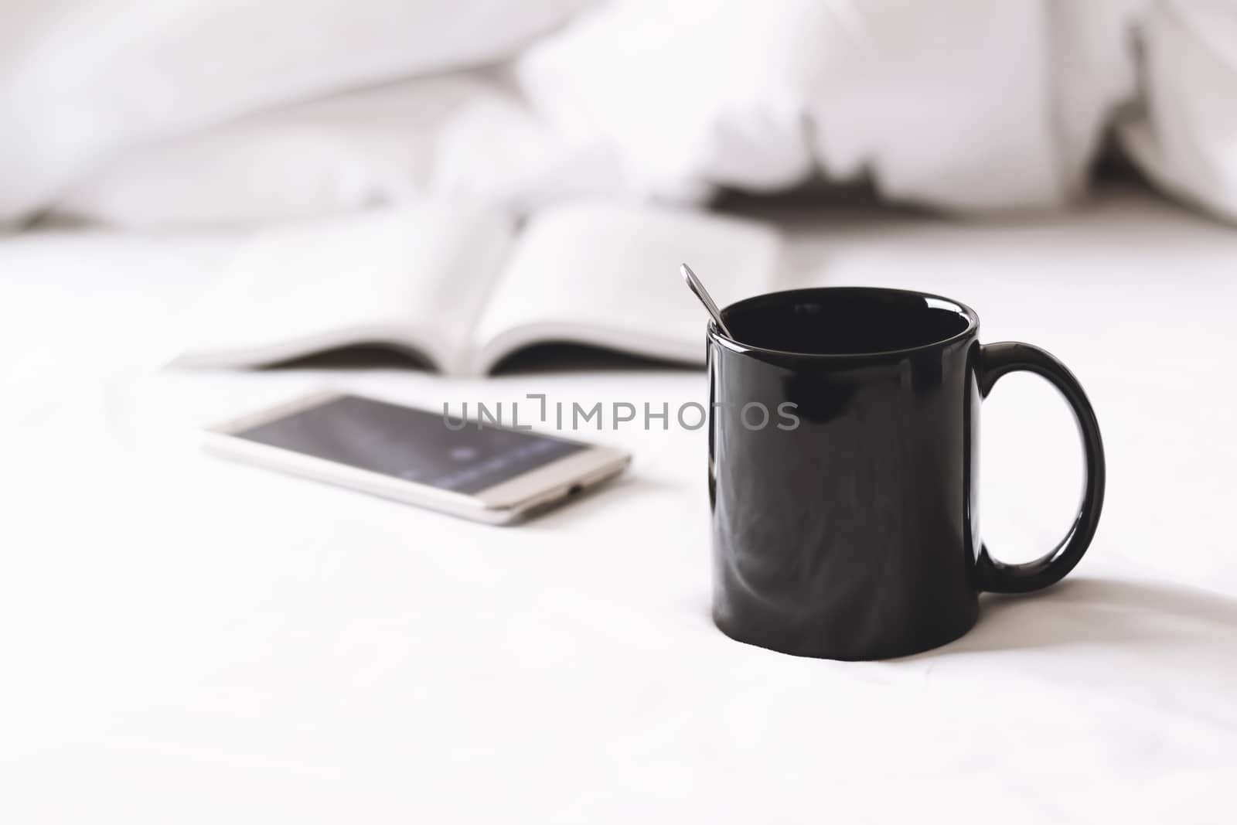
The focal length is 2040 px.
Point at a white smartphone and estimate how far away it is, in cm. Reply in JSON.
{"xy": [418, 455], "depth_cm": 71.7}
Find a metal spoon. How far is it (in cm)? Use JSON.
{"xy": [704, 297], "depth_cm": 58.8}
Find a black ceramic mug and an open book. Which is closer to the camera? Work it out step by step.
Black ceramic mug: at (861, 472), depth: about 56.9 cm
Open book: at (480, 286), depth: about 89.2 cm
Compare the depths: 56.9 < 89.2
Answer: black ceramic mug
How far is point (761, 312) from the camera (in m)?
0.606
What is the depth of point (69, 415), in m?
0.794
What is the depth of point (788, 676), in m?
0.577
